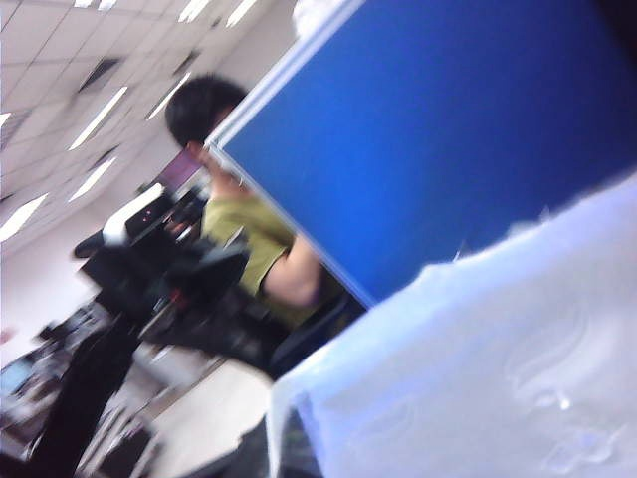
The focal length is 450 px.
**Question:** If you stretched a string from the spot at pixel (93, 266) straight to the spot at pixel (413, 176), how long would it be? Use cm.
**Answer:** 43.1 cm

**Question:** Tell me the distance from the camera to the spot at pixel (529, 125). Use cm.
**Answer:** 62.4 cm

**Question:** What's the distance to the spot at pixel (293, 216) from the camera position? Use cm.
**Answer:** 69.5 cm

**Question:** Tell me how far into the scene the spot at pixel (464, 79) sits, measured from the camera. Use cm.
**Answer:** 60.6 cm

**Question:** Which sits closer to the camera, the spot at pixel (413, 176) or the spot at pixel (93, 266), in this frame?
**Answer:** the spot at pixel (93, 266)

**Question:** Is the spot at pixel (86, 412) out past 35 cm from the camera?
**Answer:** yes

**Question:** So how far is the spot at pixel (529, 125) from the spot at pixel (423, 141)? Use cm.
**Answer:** 14.3 cm

